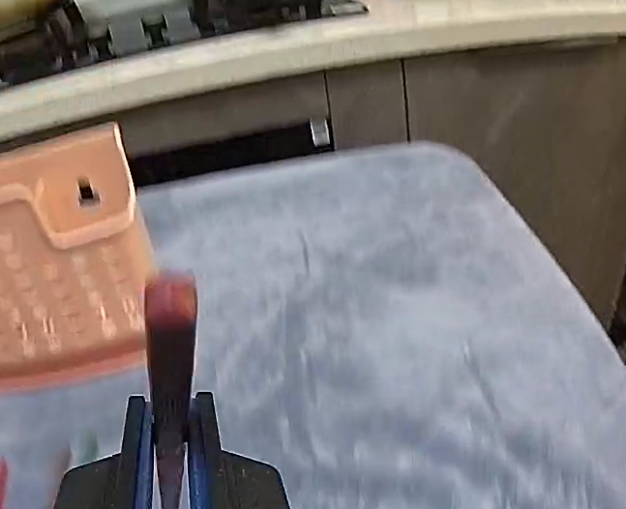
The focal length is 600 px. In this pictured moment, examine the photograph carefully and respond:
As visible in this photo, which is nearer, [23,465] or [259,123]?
[23,465]

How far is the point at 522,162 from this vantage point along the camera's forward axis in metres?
0.966

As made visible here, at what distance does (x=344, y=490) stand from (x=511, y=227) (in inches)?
10.42

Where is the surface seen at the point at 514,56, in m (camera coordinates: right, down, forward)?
(0.322, -0.297, 0.856)

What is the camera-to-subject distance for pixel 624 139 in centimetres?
98.8

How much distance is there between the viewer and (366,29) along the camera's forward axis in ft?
2.621

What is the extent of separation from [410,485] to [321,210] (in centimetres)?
28.0

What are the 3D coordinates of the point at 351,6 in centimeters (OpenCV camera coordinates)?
(7.5, -38.8, 89.3)

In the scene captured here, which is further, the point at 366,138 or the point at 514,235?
the point at 366,138

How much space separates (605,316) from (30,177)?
1257 mm

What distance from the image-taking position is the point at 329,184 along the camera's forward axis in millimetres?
551

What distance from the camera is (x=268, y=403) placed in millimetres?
343

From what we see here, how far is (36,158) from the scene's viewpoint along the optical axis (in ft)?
1.148

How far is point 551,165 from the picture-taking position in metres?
0.981

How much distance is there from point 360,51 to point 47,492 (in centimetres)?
68.6

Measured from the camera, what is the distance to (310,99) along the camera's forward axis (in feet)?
2.731

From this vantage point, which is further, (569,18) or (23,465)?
(569,18)

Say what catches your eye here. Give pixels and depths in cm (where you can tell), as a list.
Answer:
- holder [14, 286]: 33.1 cm
- cloth [362, 354]: 36.8 cm
- purple chopstick [171, 383]
